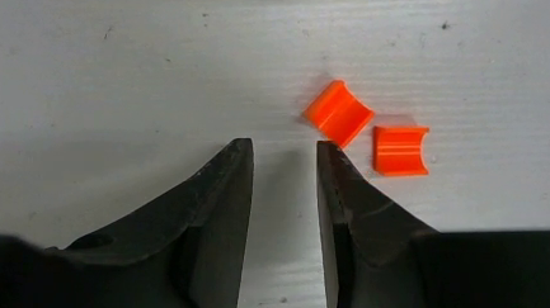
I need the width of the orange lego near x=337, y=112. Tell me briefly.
Edge to edge, the orange lego near x=337, y=112 spans 1.7 centimetres.
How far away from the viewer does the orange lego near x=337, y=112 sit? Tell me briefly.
Looking through the camera, the orange lego near x=337, y=112 is about 15.9 centimetres away.
